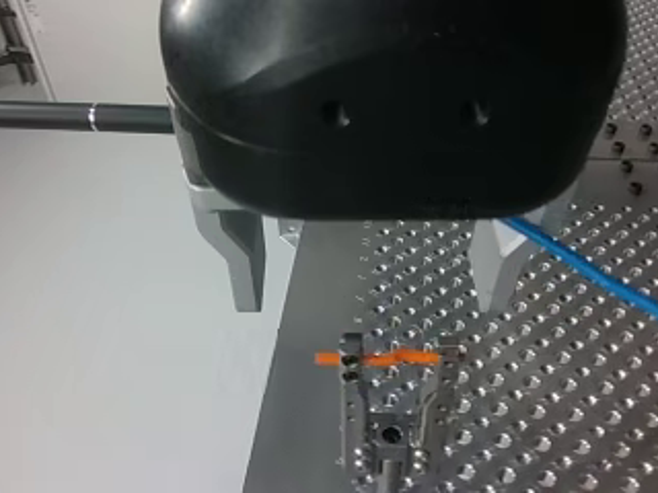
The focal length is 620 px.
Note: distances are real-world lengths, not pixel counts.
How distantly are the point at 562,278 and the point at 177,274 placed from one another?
1.13 metres

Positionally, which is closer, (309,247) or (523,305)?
(523,305)

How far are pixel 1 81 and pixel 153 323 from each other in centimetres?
133.0

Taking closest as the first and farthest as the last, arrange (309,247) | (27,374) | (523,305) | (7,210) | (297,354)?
(297,354) < (523,305) < (309,247) < (27,374) < (7,210)

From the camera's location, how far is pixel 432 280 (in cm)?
42.7

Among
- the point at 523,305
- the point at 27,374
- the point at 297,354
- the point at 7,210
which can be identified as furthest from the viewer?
the point at 7,210

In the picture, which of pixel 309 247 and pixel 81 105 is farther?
pixel 81 105

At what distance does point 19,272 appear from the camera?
147.9cm

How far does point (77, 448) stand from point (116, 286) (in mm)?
415

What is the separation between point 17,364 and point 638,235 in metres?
1.19

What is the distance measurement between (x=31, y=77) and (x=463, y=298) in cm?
211.4

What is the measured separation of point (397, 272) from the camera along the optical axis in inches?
17.05

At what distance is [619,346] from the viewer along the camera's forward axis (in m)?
0.38

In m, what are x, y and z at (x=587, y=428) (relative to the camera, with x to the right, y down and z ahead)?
(0.139, 0.098, 0.335)

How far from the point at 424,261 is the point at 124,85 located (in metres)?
1.68

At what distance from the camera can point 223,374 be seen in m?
1.22

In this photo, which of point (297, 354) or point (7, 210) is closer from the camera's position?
point (297, 354)

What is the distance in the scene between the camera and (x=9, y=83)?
2144 mm

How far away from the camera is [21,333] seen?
4.342 feet

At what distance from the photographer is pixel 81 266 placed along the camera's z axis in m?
1.48

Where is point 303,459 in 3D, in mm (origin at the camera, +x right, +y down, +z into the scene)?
(-14, 112, 327)

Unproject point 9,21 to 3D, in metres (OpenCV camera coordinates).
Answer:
(-1.024, -0.721, 2.027)

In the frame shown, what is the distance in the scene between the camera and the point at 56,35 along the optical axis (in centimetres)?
181.4
